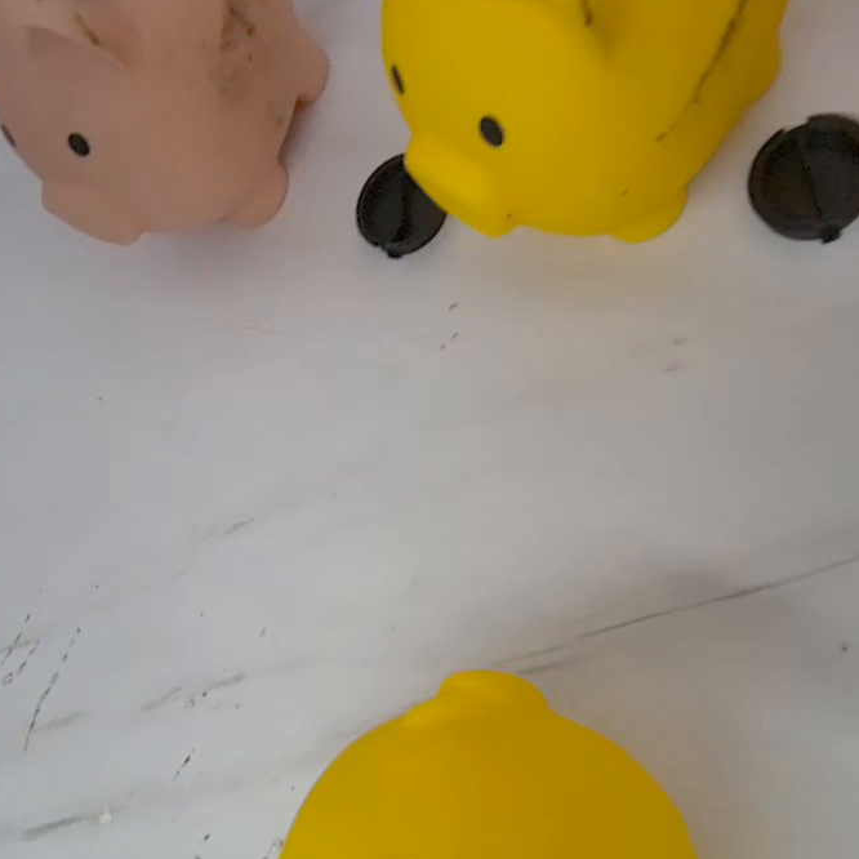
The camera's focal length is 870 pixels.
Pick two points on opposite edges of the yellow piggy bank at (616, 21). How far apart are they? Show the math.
True size ≈ 10.2 cm
Opposite edges: (385, 21), (780, 21)
Size in pixels = 780 − 385 = 395 px
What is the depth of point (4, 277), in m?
0.410
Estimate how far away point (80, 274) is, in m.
0.387
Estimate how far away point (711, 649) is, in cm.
24.1
